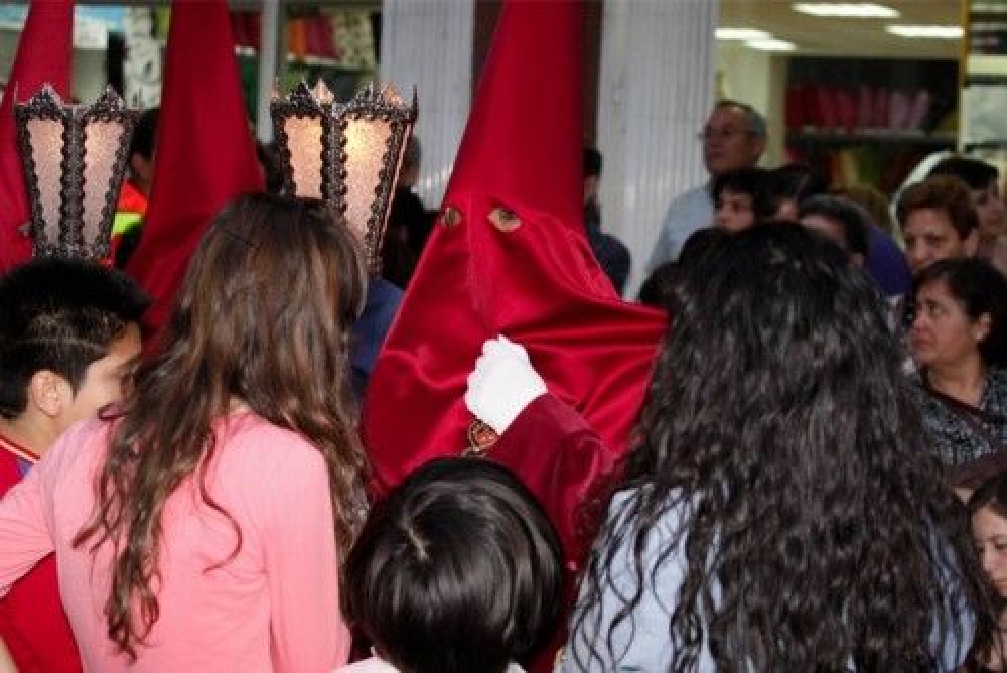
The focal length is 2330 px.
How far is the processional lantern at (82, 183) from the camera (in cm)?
507.0
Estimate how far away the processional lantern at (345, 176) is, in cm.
455.9
